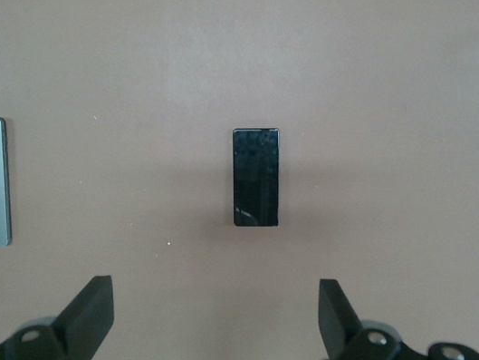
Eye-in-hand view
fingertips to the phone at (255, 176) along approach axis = 15.4 inches
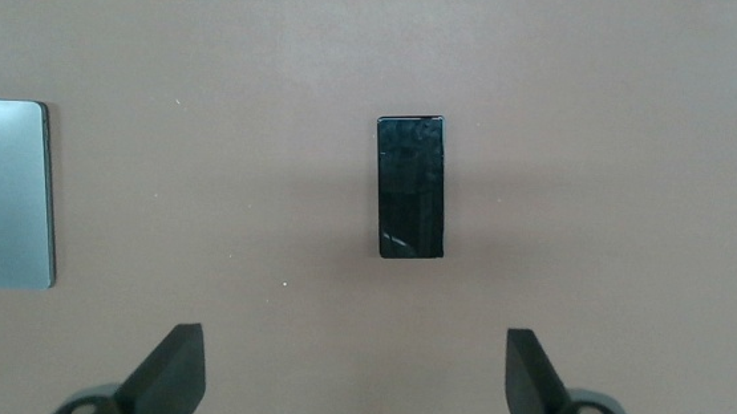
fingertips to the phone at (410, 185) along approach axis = 15.6 inches
